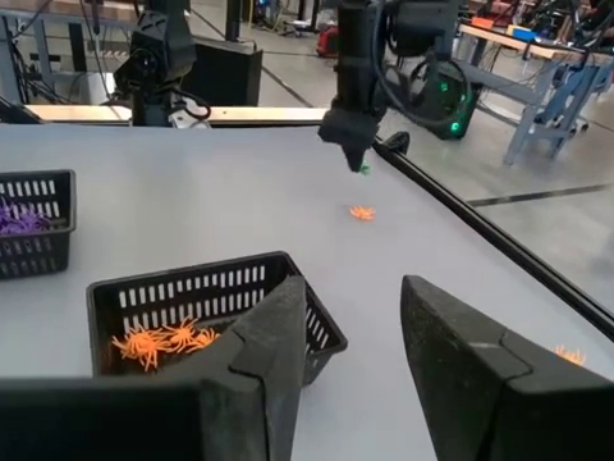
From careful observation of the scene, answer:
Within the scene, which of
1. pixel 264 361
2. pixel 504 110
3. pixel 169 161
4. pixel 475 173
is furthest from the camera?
pixel 504 110

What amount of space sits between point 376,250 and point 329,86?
3857 mm

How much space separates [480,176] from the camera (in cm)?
283.5

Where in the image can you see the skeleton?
(365,165)

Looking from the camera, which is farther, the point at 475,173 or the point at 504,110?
the point at 504,110

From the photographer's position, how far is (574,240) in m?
2.29

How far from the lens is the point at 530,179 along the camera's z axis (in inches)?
115.49

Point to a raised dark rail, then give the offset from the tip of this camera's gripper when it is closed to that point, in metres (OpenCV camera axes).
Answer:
(507, 243), offset (0.233, -0.001, 0.395)

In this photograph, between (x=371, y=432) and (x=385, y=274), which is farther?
(x=385, y=274)

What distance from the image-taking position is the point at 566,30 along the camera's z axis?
303.4 cm

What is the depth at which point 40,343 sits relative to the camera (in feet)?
1.02

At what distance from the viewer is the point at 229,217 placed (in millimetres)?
485

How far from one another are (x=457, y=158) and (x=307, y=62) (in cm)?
249.4

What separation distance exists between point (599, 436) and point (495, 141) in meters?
3.88

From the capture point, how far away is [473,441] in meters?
0.07

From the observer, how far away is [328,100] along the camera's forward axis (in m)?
3.63

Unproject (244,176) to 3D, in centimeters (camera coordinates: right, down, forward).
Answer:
(-8.5, -7.5, 57.6)

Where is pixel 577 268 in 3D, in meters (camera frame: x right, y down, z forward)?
(1.358, 0.189, 2.051)

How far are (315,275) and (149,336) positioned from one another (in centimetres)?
17.1
